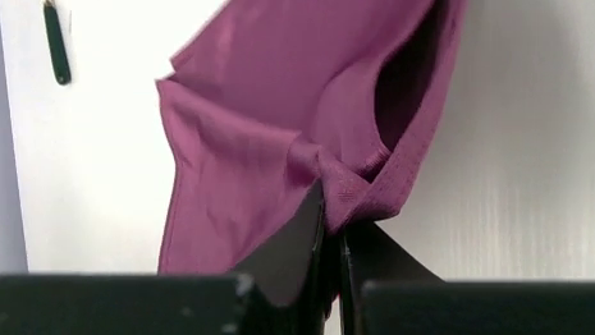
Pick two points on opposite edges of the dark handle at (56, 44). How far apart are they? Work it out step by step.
Actual span: about 8.6 cm
Opposite edges: (47, 3), (65, 85)
Span in pixels = sqrt((65 - 47)^2 + (85 - 3)^2) = 84 px
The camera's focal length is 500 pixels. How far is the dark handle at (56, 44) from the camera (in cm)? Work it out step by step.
Depth = focal length * actual span / span in pixels = 500 * 8.6 / 84 = 51.2 cm
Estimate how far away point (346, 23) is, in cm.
25.9
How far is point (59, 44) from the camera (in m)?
0.500
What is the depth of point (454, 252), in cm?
25.3
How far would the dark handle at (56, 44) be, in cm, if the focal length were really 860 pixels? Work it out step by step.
Depth = focal length * actual span / span in pixels = 860 * 8.6 / 84 = 88.0 cm
